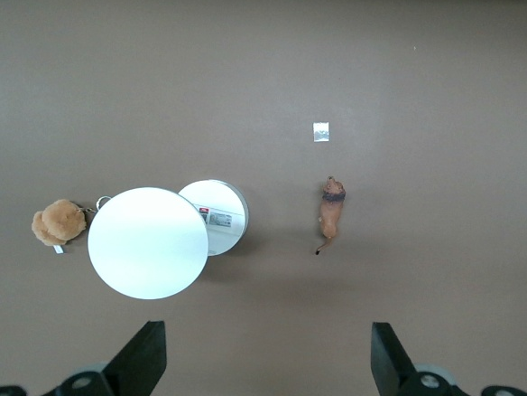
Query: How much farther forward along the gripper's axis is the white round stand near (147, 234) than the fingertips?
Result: 19.0 cm
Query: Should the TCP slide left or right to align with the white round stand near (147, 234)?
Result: left
